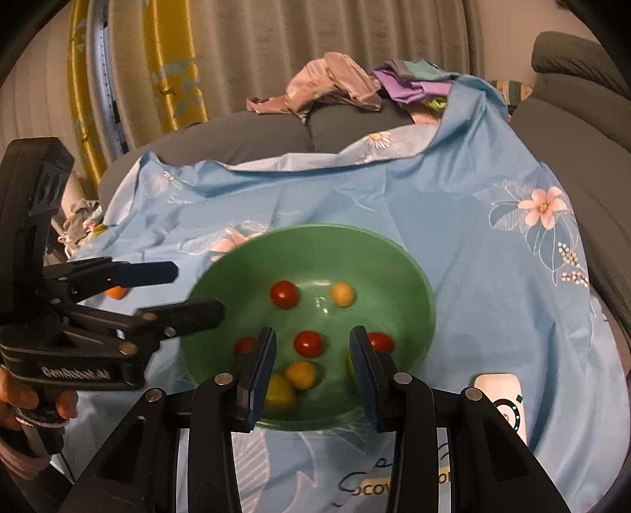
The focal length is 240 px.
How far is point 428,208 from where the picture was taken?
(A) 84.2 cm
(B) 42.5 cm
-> (B) 42.5 cm
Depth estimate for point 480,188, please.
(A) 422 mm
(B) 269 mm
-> (A) 422 mm
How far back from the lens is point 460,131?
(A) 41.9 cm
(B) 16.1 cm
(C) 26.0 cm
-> (A) 41.9 cm
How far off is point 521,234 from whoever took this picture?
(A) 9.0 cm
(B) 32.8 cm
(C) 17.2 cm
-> (B) 32.8 cm
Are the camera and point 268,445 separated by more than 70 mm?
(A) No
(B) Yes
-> (B) Yes
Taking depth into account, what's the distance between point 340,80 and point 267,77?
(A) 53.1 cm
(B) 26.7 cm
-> (A) 53.1 cm
